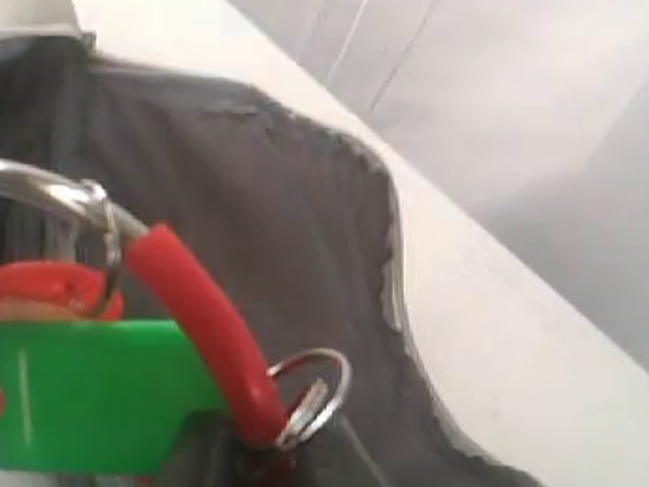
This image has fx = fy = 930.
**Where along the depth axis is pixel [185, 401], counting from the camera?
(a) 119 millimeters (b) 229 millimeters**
(a) 119 millimeters

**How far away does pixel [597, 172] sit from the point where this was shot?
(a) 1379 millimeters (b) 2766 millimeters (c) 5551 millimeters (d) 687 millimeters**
(d) 687 millimeters

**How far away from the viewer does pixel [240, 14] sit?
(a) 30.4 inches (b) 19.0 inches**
(a) 30.4 inches

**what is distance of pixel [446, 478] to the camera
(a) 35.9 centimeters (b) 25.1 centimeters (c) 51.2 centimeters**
(c) 51.2 centimeters

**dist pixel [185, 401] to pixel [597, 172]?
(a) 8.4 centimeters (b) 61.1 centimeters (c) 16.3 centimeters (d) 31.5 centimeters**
(b) 61.1 centimeters

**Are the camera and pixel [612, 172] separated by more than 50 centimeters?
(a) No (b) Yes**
(b) Yes

